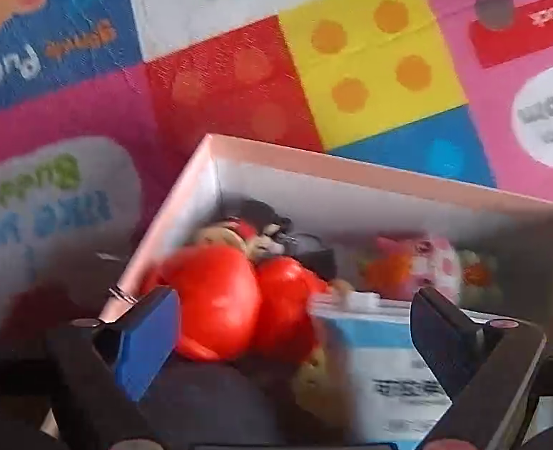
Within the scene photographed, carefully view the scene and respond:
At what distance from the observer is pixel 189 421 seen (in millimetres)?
174

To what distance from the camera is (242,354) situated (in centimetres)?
21.9

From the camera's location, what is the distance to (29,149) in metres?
0.336

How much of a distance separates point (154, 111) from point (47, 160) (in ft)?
0.267

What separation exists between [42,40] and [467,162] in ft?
1.007

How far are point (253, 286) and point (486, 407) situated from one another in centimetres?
16.1

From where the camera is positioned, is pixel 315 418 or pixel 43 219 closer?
pixel 315 418

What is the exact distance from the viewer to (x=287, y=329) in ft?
0.725

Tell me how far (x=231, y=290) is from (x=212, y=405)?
0.165ft

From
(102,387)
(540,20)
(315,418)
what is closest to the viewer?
(102,387)

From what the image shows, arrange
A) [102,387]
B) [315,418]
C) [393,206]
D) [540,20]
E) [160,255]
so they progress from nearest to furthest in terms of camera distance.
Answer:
[102,387]
[315,418]
[160,255]
[393,206]
[540,20]

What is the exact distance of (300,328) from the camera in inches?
8.67

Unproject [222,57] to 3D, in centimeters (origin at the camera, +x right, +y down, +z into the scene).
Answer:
(-3.6, -10.9, 33.7)

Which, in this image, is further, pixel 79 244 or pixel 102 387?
pixel 79 244

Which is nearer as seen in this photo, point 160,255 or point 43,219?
point 160,255

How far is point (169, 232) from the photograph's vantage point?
0.794 ft

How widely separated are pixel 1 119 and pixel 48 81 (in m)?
0.044

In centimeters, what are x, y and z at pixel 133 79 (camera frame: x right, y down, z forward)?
(-9.8, -9.7, 34.2)

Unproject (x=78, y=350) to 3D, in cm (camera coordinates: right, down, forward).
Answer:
(-3.4, 2.2, 8.5)

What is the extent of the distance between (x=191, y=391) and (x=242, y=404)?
0.062 feet

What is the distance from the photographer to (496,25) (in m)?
0.308

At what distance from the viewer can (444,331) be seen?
0.364 ft

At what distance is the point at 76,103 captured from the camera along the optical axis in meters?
0.340
